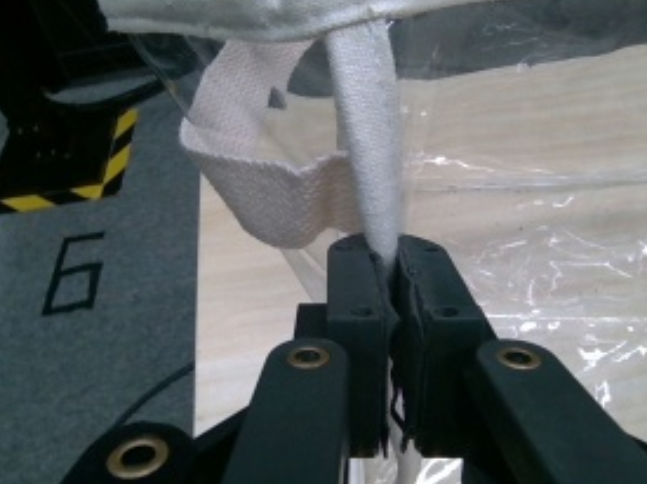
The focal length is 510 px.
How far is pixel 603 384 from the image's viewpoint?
9.19 inches

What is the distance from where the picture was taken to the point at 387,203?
10.2cm

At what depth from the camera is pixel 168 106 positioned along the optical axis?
1.459 m

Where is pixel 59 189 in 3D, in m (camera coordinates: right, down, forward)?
(-0.633, -0.127, 1.242)

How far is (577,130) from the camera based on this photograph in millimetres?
340

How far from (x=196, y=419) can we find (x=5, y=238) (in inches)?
46.18

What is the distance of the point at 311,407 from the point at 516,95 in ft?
1.185

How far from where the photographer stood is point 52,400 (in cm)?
93.1

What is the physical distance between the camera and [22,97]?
1.211 metres

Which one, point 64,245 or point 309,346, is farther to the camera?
point 64,245

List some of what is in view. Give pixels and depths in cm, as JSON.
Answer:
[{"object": "strap", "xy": [365, 149], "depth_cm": 9.7}]

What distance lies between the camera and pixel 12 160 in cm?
132.6

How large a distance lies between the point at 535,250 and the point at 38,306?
1.063m

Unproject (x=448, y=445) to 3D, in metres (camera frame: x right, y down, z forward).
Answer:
(0.020, 0.033, 0.082)

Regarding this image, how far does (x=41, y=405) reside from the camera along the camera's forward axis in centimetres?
92.8

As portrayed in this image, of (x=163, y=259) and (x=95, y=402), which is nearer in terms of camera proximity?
(x=95, y=402)

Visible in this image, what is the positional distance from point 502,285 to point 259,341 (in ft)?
0.436

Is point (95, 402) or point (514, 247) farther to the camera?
point (95, 402)
